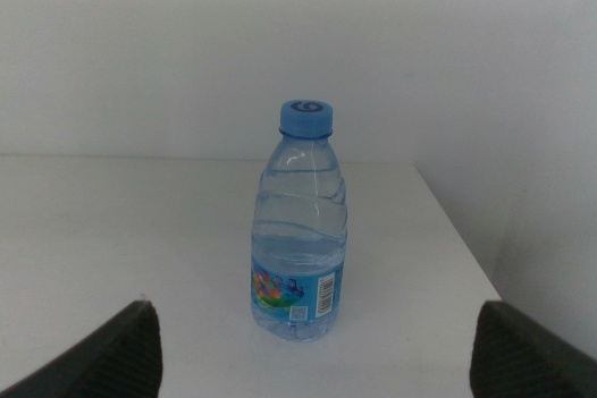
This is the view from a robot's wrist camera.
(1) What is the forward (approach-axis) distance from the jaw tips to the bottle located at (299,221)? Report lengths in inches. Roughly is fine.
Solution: 8 inches or so.
